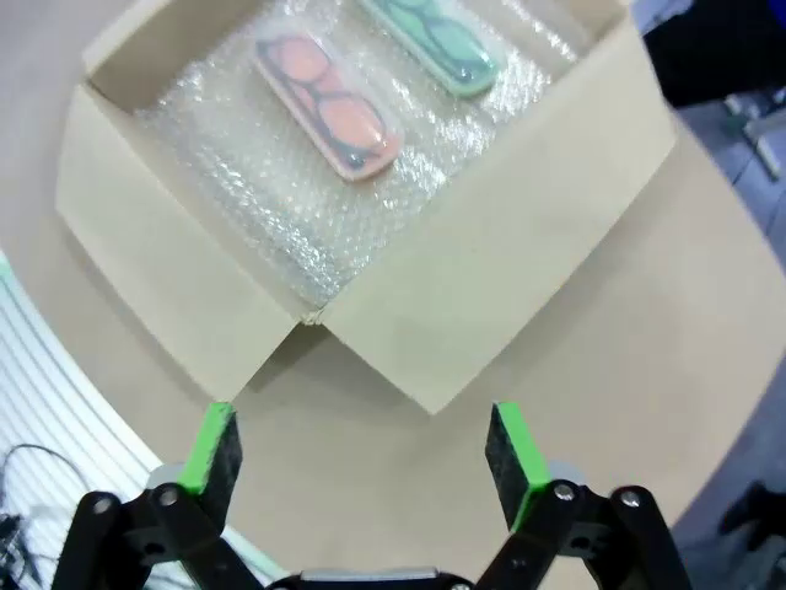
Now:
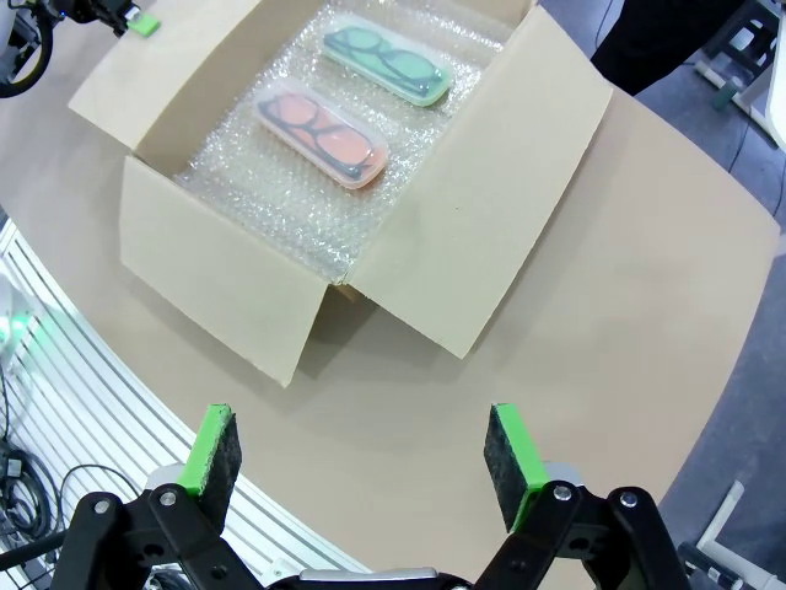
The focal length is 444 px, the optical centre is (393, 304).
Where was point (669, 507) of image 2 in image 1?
hidden
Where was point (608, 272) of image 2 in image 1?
[646, 342]
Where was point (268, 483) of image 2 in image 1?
[247, 525]
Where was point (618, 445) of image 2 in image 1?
hidden
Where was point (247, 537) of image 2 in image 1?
hidden
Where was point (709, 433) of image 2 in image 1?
hidden
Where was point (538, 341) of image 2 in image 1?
[564, 408]
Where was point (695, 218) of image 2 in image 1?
[735, 294]
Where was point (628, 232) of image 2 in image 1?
[673, 302]
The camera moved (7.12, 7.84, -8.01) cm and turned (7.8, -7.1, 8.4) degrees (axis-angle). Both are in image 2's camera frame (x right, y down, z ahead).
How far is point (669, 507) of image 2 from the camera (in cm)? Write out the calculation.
Match in image 1: hidden, so can't triangulate
Depth by eye ≈ 109.1 cm
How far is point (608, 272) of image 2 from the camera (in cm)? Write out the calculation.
Match in image 1: (646, 342)
Lens distortion: too large to triangulate
Depth by eye ≈ 41.5 cm
